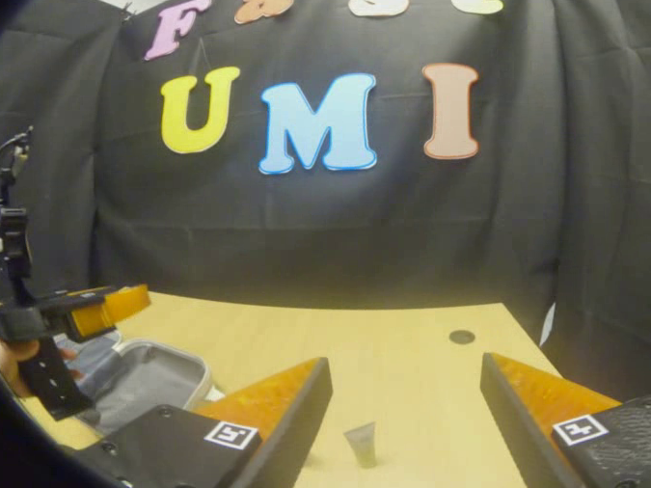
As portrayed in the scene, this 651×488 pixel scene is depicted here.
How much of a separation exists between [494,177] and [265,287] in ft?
2.431

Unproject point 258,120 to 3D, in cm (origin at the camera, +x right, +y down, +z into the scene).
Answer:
(-20.9, -38.8, 80.2)

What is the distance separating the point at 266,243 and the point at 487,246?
2.022ft

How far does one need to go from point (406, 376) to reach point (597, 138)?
0.754 m

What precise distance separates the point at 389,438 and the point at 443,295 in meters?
0.547

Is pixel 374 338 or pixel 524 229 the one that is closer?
pixel 374 338

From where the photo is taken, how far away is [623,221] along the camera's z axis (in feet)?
1.434

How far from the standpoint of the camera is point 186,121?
2.809 feet

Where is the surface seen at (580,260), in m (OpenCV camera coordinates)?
(0.630, 0.065, 0.578)

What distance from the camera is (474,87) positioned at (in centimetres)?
64.9

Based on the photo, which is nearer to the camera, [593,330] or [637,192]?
[637,192]

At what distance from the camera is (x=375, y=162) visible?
75.7 cm

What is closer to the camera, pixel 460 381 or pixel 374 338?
pixel 460 381

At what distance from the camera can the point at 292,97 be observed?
76.6 centimetres

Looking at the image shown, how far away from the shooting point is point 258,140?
0.814 meters

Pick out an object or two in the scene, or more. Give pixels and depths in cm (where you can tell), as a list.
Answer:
- small grey skin care tube (363, 445): 26.2 cm
- table (404, 346): 55.5 cm
- suitcase (149, 375)

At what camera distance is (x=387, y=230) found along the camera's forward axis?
79.2 centimetres

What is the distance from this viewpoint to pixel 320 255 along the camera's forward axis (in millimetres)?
846
